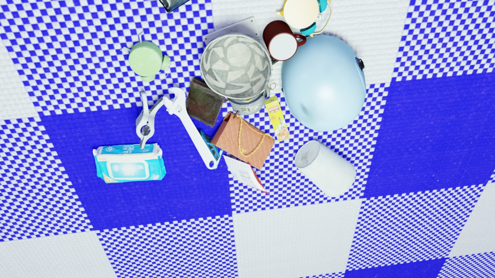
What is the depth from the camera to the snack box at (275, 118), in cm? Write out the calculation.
Edges: (269, 97), (284, 140)
Real size across the line of sight: about 13.5 cm
Apparent size = sqrt((284 - 269)^2 + (140 - 97)^2) = 46 px
Focal length: about 350 px
Distance = focal length * real size / apparent size = 350 * 13.5 / 46 = 102.7 cm
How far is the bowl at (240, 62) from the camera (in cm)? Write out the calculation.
Edges: (199, 66), (271, 66)
Real size across the line of sight: about 17.9 cm
Apparent size = 271 - 199 = 72 px
Distance = focal length * real size / apparent size = 350 * 17.9 / 72 = 87.0 cm
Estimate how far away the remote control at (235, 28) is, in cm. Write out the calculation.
Edges: (202, 37), (258, 30)
Real size across the line of sight: about 14.2 cm
Apparent size = sqrt((258 - 202)^2 + (37 - 30)^2) = 56 px
Distance = focal length * real size / apparent size = 350 * 14.2 / 56 = 88.8 cm
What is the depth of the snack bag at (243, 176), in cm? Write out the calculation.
Edges: (223, 155), (268, 193)
Real size across the line of sight: about 18.8 cm
Apparent size = sqrt((268 - 223)^2 + (193 - 155)^2) = 59 px
Distance = focal length * real size / apparent size = 350 * 18.8 / 59 = 111.5 cm
